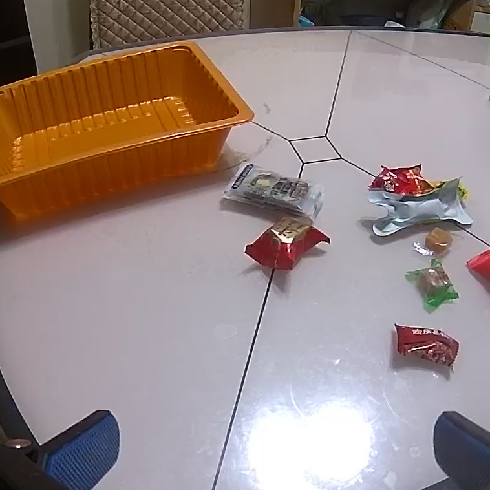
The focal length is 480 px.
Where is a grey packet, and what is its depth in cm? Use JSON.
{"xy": [273, 189], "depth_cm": 43.3}
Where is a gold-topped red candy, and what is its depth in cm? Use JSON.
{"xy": [287, 242], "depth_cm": 37.8}
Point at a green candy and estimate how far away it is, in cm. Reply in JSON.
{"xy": [431, 284], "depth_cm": 38.6}
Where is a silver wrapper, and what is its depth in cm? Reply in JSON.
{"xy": [419, 203], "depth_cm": 43.4}
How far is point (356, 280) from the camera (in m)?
0.404
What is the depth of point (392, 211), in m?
0.436
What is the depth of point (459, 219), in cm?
45.7
